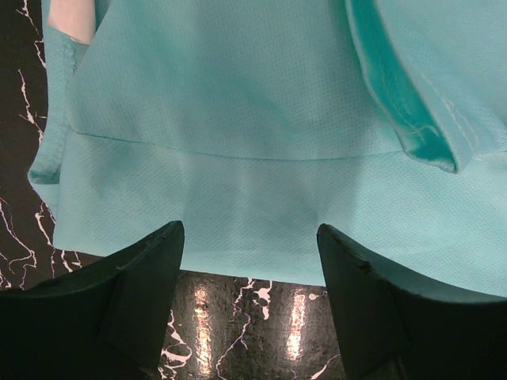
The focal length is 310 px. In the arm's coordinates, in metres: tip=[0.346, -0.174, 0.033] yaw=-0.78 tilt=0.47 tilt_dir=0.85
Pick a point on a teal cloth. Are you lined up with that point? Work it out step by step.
Teal cloth: at (259, 122)
Where the gripper would land: (252, 216)
Offset right in the image ≈ 0.003 m
Offset up in the image ≈ 0.049 m
Image right, in the arm's axes = (cos(yaw), sin(yaw)) = (cos(-0.78), sin(-0.78)) = (0.711, -0.703)
Image up, in the arm's axes = (-sin(yaw), cos(yaw)) = (0.703, 0.711)
Move = offset right * image right + offset up * image up = 0.003 * (0.711, -0.703) + 0.049 * (0.703, 0.711) = (0.037, 0.033) m
Goal = tip + move = (0.346, -0.174) + (0.037, 0.033) = (0.383, -0.141) m
Length of the move = sqrt(0.037^2 + 0.033^2) = 0.050 m
Lined up (within 0.02 m)? 0.050 >= 0.02, so no
